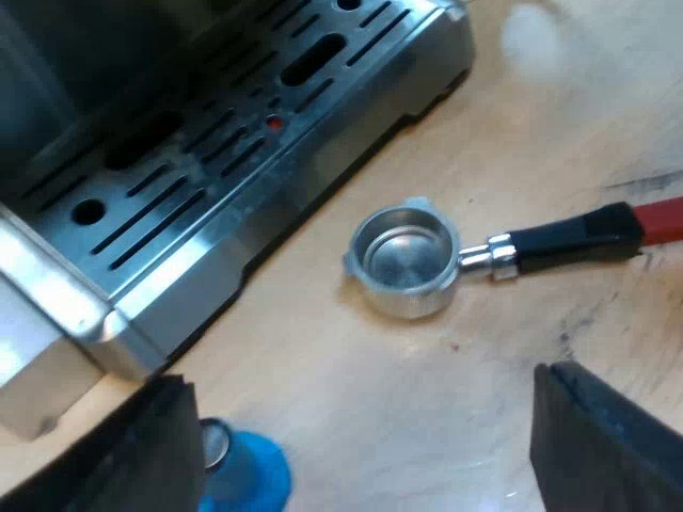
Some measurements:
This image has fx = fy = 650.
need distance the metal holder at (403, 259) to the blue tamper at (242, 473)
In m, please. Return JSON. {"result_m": 0.147}
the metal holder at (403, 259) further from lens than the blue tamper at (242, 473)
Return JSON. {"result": true}
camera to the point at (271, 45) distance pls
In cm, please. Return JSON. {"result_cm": 41.7}
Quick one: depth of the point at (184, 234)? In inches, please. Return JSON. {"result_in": 13.5}
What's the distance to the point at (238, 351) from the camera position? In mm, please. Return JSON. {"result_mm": 367}
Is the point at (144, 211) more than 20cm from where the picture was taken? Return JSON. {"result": true}
